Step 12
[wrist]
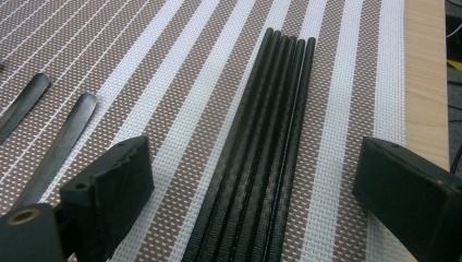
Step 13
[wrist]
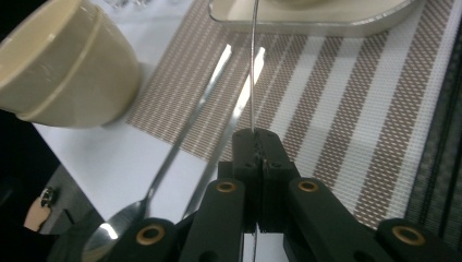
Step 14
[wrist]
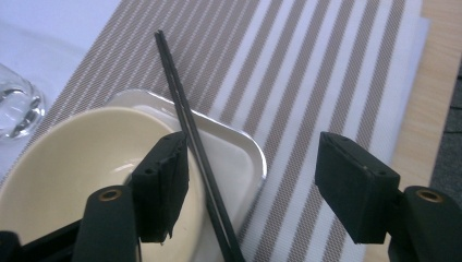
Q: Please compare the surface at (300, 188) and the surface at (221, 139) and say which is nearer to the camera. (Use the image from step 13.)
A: Between the surface at (300, 188) and the surface at (221, 139), the one more in the foreground is the surface at (300, 188).
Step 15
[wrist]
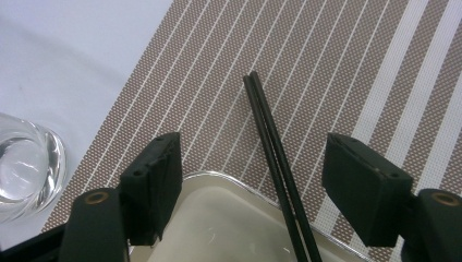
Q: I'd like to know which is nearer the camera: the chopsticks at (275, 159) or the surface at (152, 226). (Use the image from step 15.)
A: Comparing the chopsticks at (275, 159) with the surface at (152, 226), the nearer to the camera is the surface at (152, 226).
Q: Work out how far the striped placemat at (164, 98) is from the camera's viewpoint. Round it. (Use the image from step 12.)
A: The striped placemat at (164, 98) appears at a camera distance of 0.12 meters.
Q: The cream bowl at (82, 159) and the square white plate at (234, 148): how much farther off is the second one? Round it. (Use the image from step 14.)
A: Subtracting the depth of the cream bowl at (82, 159) from that of the square white plate at (234, 148) gives 0.03 meters.
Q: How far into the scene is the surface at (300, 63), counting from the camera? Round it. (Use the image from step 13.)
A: The scene depth at the surface at (300, 63) is 0.15 meters.
